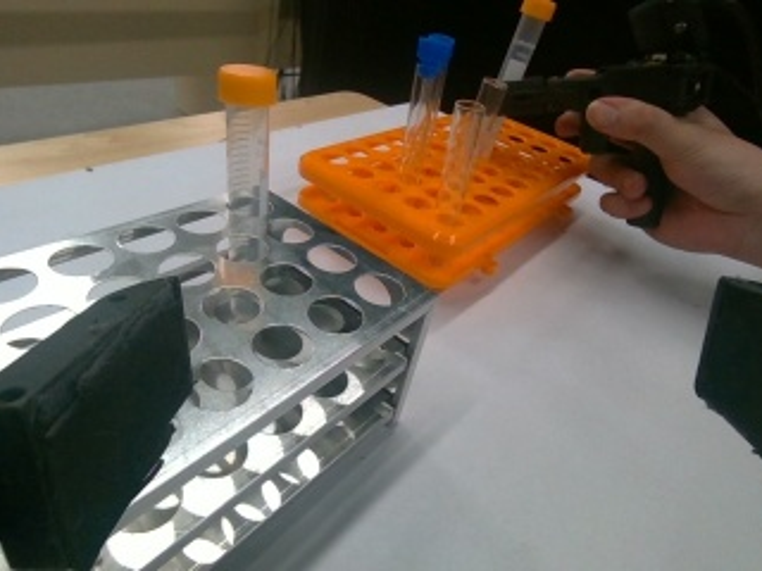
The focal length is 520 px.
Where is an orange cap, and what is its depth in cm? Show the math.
Position in the image: (246, 82)
Edge pixels: (217, 85), (275, 85)
Size in the image = 275 − 217 = 58 px
Actual size ≈ 2.0 cm
Distance from the camera = focal length × actual size ÷ size in the image = 520 × 2.0 ÷ 58 = 17.9 cm
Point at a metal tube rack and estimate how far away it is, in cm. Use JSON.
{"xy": [305, 329], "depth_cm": 16.3}
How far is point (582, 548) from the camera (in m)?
0.203
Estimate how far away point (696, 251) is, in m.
0.359
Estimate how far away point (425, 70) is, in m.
0.299
